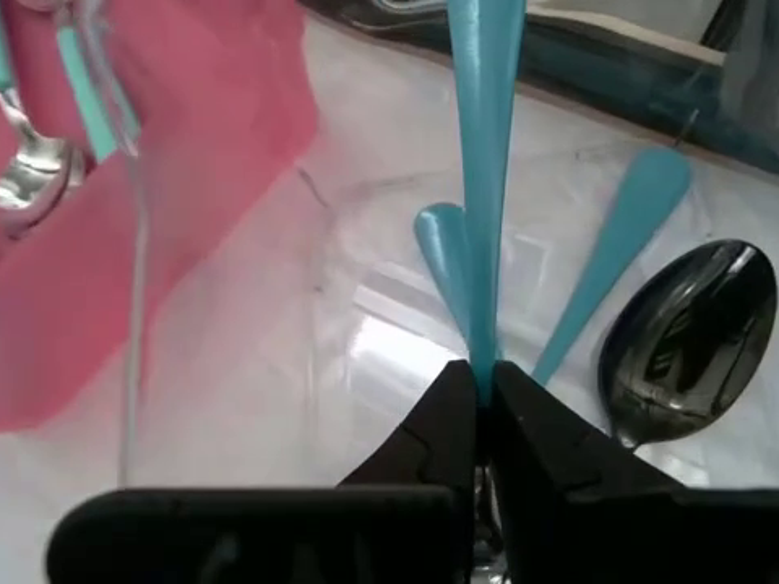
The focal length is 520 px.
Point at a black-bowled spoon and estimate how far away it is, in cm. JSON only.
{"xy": [682, 331], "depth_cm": 16.0}
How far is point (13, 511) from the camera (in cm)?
18.9
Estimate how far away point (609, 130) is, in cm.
21.6
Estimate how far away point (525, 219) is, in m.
0.207
